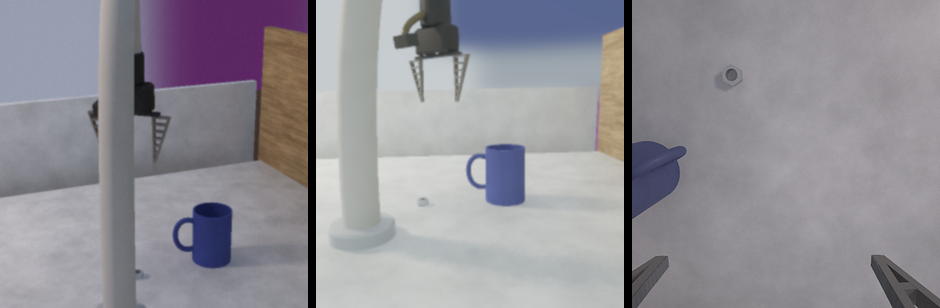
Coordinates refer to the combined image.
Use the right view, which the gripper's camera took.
Along the camera's viewing axis, point (668, 205) is 11.5 in out.
Point (668, 102) sits 10.7 in from the camera.
Out of the nut at pixel (727, 70) and point (842, 307), closest to the camera is the nut at pixel (727, 70).
In this image, the depth of point (770, 233) is roughly 11.6 in.
Point (720, 23) has a depth from the camera of 10.0 in.
